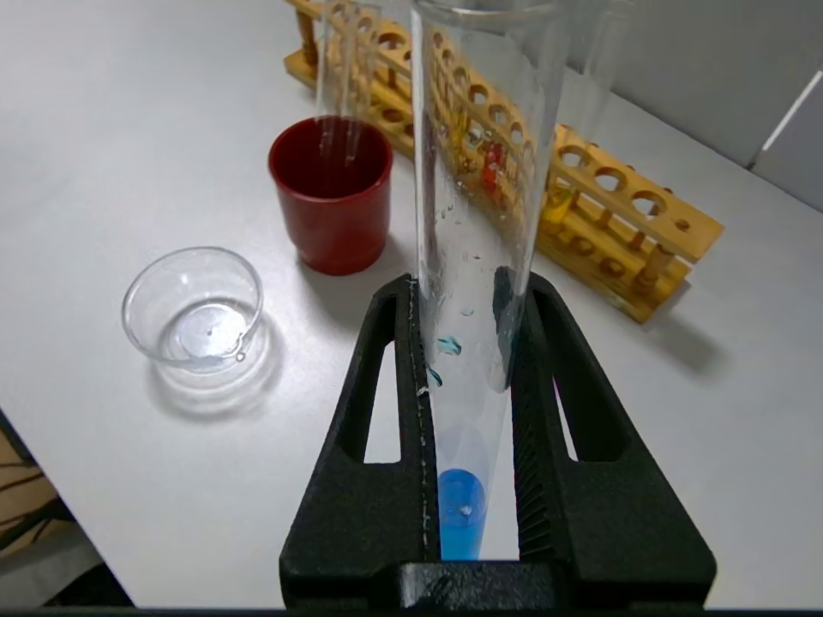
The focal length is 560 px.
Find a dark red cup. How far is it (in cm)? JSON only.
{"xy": [346, 245], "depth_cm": 38.6}
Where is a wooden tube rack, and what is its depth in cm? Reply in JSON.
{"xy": [616, 255], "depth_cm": 42.7}
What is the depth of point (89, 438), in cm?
34.5
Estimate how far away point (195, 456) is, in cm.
34.4
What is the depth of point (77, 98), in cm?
50.7
